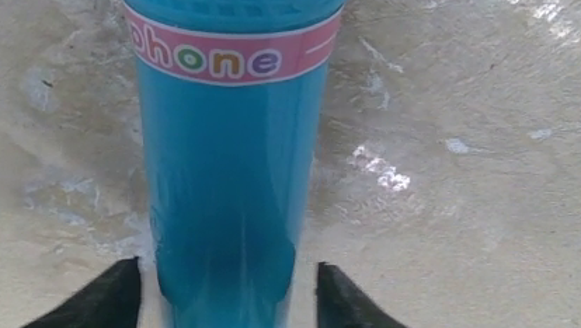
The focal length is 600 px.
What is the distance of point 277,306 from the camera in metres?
0.13

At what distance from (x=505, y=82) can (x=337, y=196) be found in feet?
0.16

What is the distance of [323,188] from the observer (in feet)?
0.51

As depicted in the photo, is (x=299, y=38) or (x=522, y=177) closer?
(x=299, y=38)

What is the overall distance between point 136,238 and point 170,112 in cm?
7.5

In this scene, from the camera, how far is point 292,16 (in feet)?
0.29

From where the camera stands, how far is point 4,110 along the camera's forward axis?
14.0 centimetres

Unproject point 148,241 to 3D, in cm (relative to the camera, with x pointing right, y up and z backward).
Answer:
(-4.0, -2.2, -16.5)

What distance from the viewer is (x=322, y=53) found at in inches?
4.01

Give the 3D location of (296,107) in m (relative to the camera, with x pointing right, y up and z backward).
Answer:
(0.001, 0.010, -0.103)

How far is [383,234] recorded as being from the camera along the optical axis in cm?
16.4

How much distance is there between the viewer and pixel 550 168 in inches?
5.96

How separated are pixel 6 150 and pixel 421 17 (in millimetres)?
104

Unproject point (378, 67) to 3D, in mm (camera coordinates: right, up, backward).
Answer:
(19, 21, -135)

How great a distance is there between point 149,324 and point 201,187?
98mm

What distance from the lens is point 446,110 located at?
141 mm

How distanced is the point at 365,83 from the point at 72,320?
79mm

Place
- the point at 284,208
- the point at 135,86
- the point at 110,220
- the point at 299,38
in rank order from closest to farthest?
the point at 299,38 < the point at 284,208 < the point at 135,86 < the point at 110,220

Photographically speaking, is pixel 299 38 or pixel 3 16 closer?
pixel 299 38

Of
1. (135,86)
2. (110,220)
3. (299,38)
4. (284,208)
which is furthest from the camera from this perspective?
(110,220)

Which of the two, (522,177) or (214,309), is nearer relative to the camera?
(214,309)

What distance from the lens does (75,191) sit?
0.15 m

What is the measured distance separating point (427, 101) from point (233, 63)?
63 mm
